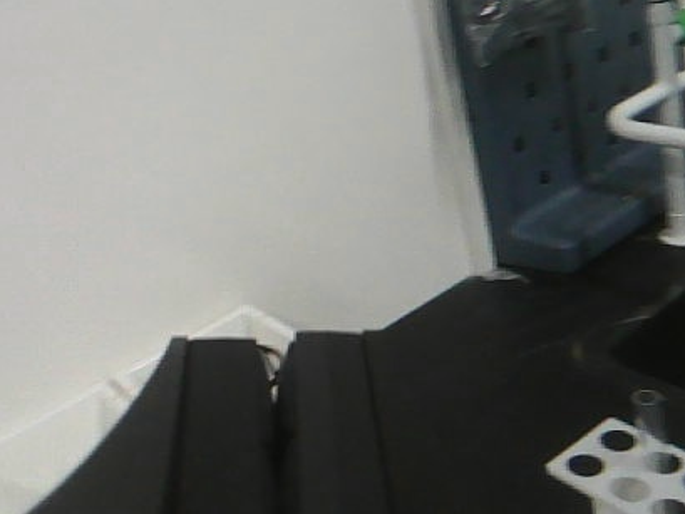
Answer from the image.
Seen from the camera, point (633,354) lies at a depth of 86.6 cm.
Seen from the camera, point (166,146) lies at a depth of 73.3 cm.
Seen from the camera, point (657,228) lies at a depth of 103.1 cm.
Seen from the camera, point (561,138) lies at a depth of 103.8 cm.
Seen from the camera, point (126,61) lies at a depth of 68.8 cm.
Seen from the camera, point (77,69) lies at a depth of 66.3 cm.
